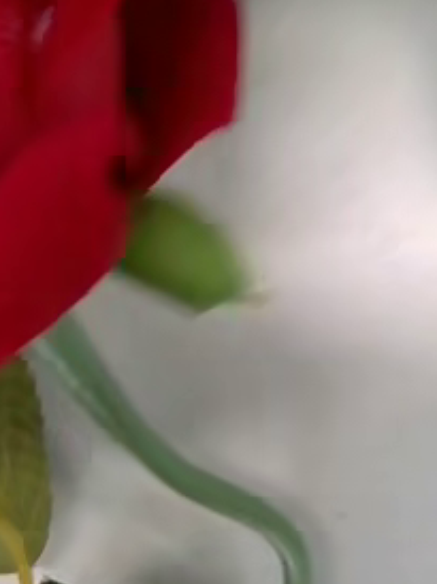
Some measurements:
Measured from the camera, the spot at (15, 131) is three inches away.
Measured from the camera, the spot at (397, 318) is five inches away.
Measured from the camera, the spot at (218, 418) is five inches away.
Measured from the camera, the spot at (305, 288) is five inches away.
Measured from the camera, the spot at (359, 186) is five inches away.
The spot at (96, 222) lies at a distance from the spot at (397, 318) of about three inches.
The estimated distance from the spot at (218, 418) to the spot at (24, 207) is three inches.
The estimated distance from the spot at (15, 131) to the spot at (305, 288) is three inches.
